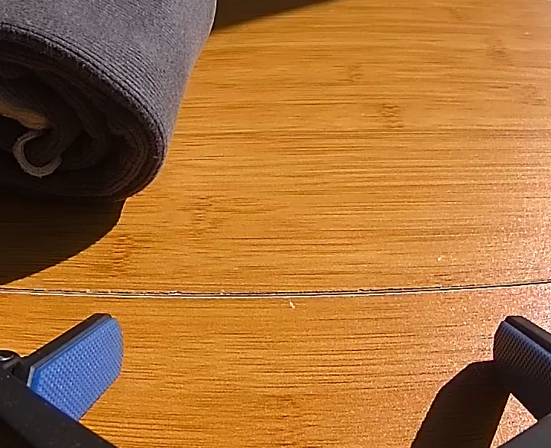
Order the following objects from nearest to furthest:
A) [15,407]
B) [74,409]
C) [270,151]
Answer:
[15,407] < [74,409] < [270,151]

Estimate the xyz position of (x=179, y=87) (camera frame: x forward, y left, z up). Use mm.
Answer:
(196, 34, 48)

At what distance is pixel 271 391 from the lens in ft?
0.485

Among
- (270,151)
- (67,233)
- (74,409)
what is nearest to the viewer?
(74,409)

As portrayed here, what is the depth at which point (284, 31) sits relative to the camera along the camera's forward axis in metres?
0.317

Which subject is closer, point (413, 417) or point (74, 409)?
point (74, 409)

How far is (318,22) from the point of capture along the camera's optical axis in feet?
1.068

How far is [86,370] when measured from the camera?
0.109 meters

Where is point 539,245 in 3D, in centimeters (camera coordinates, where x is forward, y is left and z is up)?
(18.3, -9.1, -0.8)

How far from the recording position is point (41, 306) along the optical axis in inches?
6.73

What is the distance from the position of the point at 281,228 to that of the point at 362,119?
0.253 feet

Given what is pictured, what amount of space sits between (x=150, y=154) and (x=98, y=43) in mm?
40

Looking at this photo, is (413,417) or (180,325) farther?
(180,325)

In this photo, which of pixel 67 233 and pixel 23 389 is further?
pixel 67 233

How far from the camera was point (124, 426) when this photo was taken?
0.141m

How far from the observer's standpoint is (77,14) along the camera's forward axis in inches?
6.66

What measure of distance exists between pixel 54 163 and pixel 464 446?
0.519 ft

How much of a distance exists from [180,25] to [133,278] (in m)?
0.097

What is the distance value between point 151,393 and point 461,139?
0.530ft

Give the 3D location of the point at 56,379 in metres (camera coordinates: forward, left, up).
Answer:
(0.098, 0.041, -0.029)

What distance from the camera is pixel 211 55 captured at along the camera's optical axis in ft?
0.973

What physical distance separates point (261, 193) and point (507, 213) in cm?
9.1

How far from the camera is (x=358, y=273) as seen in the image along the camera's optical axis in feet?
0.583
